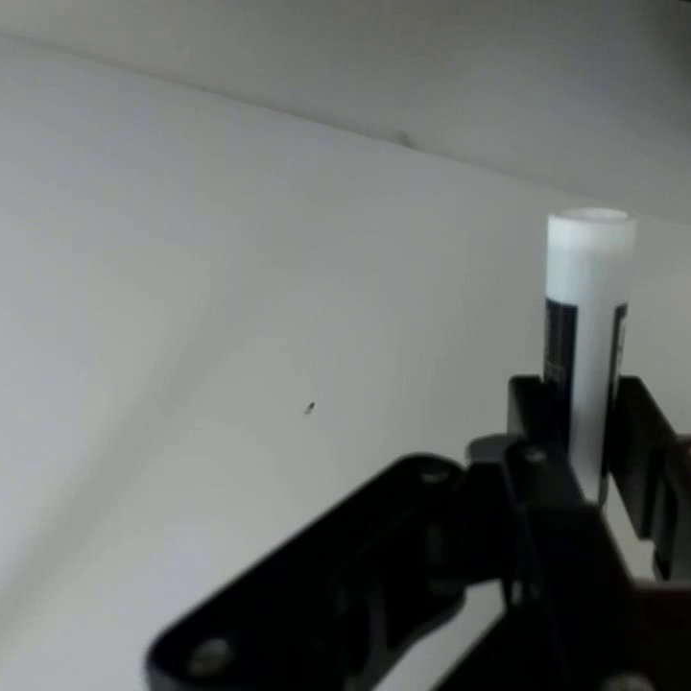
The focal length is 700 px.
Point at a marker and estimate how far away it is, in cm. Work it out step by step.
Pixel: (591, 233)
Edges: (545, 352), (620, 356)
Size in the image = sqrt((620 - 545)**2 + (356 - 352)**2) = 75 px
True size ~ 1.6 cm
Depth = focal length * true size / size in the image = 700 * 1.6 / 75 = 14.9 cm
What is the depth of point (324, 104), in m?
0.534
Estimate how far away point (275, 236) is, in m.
0.374
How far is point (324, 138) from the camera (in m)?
0.470
